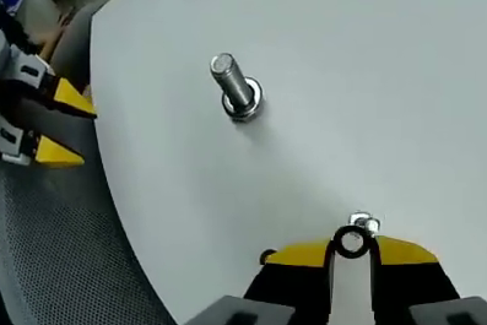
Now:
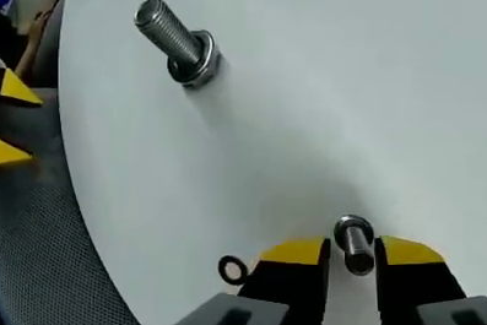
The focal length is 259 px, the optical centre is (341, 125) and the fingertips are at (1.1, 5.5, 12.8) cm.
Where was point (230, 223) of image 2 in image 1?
[265, 231]
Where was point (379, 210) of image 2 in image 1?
[381, 214]
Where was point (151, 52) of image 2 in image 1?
[198, 84]
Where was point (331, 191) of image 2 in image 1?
[345, 206]
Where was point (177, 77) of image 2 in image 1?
[230, 113]
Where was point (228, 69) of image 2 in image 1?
[270, 109]
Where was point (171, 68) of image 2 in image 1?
[225, 104]
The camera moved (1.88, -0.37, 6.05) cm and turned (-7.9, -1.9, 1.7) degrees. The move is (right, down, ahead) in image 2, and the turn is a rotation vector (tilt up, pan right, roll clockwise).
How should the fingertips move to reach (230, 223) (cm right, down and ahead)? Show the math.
Match in image 1: (265, 231)
Lens distortion: too large to triangulate
Estimated depth ~ 13.5 cm
Right of the camera ~ -6.6 cm
Down from the camera ~ 5.9 cm
From the fingertips = (right, down, depth) - fingertips = (-6.6, 5.9, 13.5) - (1.1, 5.5, 12.8) = (-7.7, 0.4, 0.7) cm
Between the fingers? no
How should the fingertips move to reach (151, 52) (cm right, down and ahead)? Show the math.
Match in image 1: (198, 84)
Lens distortion: too large to triangulate
Estimated depth ~ 16.4 cm
Right of the camera ~ -15.6 cm
Down from the camera ~ -6.0 cm
From the fingertips = (right, down, depth) - fingertips = (-15.6, -6.0, 16.4) - (1.1, 5.5, 12.8) = (-16.7, -11.5, 3.6) cm
Between the fingers? no
